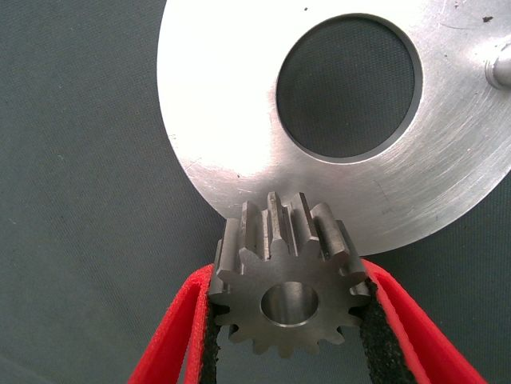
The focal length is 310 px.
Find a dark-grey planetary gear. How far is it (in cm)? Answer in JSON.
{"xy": [286, 280], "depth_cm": 7.6}
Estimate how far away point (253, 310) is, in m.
0.080
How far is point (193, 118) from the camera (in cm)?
11.4
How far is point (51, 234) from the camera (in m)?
0.148
